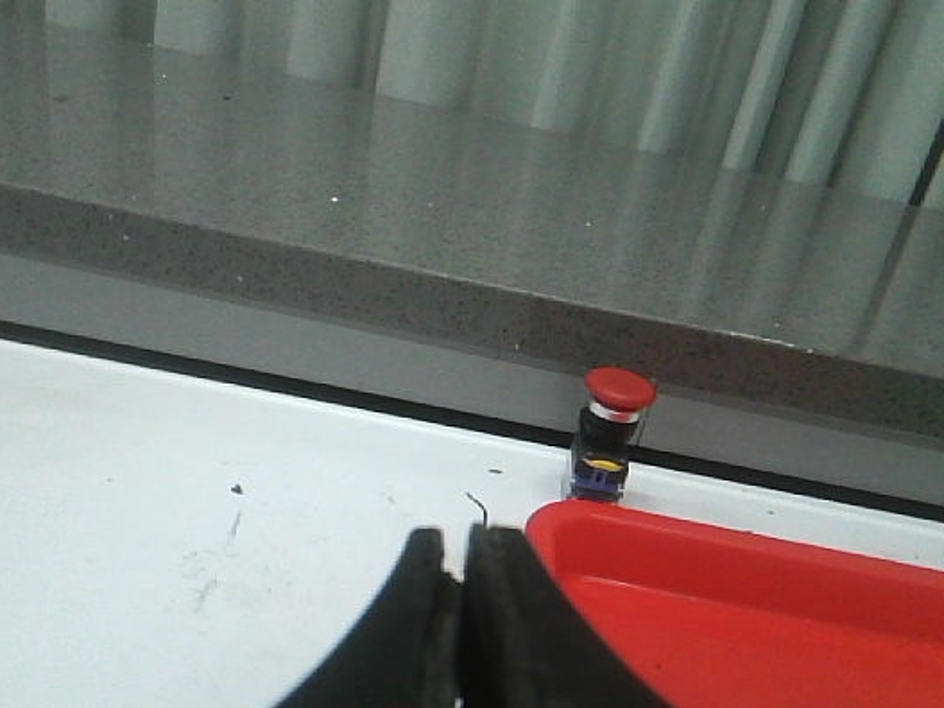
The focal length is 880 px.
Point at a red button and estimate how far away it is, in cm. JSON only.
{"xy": [622, 389], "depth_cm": 46.4}
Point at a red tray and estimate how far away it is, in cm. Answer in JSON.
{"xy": [876, 682], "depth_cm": 40.1}
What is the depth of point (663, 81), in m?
1.06
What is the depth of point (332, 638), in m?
0.36
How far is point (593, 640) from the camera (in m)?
0.09
